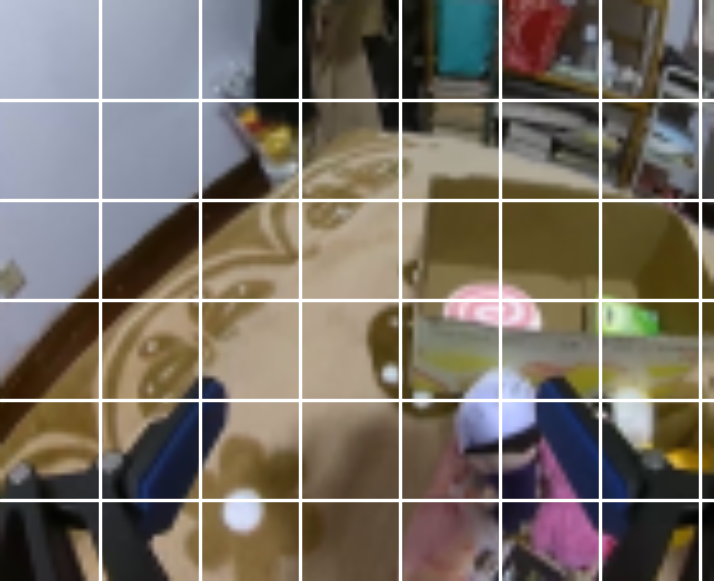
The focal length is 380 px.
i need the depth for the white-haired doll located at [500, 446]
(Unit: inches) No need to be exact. About 8 inches.
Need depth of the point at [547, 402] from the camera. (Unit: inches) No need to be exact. About 4 inches.
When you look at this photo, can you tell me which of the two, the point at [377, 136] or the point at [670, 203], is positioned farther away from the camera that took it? The point at [670, 203].
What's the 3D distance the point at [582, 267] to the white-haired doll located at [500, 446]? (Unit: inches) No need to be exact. About 9 inches.
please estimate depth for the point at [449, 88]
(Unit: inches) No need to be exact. About 39 inches.
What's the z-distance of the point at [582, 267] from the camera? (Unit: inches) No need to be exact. About 13 inches.
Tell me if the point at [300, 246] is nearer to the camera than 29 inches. Yes.
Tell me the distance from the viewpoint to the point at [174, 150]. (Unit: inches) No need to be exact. About 41 inches.
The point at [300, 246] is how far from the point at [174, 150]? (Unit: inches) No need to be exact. About 34 inches.
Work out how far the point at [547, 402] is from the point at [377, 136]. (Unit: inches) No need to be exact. About 25 inches.
